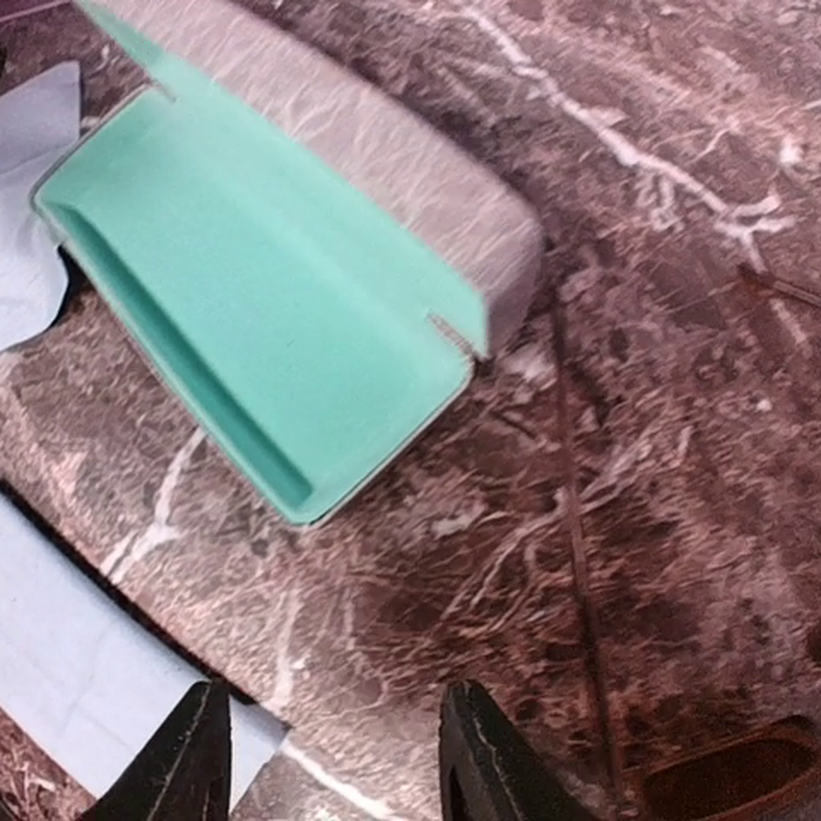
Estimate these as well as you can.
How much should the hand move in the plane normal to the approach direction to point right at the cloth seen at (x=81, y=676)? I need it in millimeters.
83 millimeters left and 63 millimeters down
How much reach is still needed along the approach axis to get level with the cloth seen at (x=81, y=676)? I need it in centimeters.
5 centimeters
